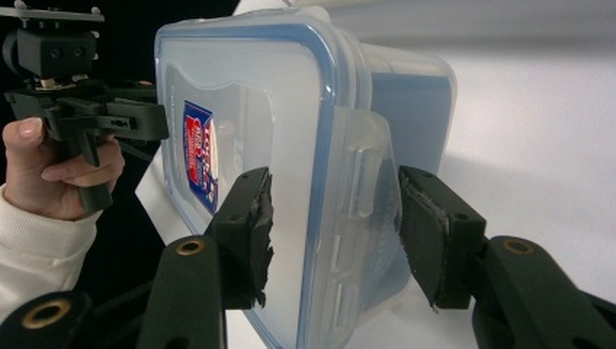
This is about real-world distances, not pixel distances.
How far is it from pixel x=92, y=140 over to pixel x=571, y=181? ~28.4 cm
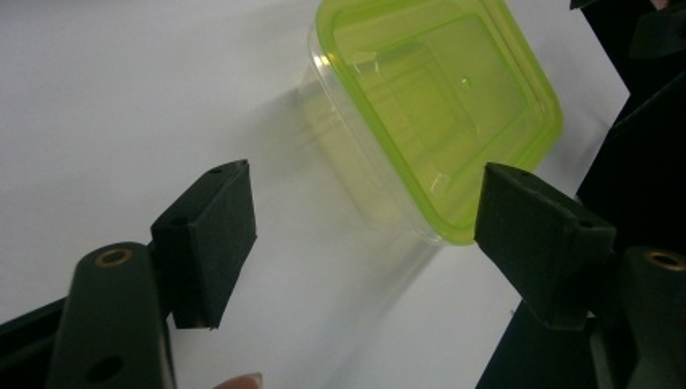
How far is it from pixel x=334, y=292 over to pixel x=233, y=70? ~10.9 cm
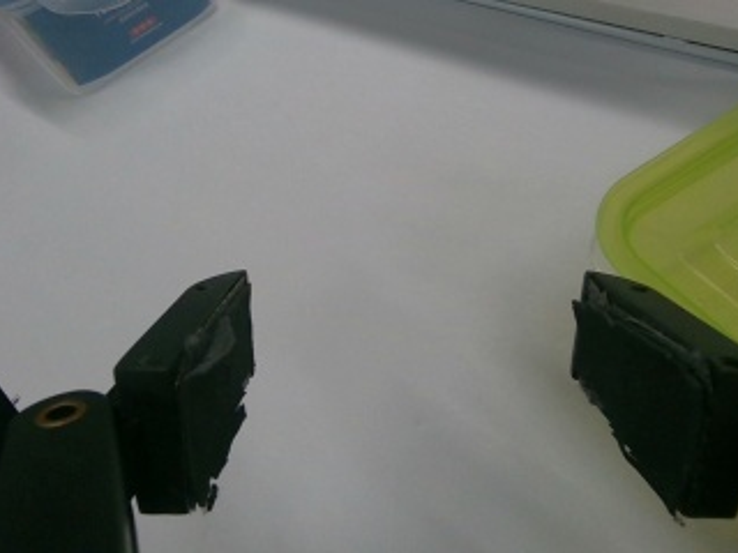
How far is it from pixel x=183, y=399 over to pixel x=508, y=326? ~13.2 cm
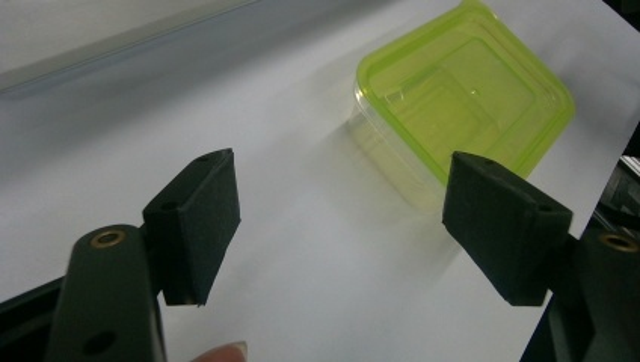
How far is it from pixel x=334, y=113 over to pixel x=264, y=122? ~4.9 cm
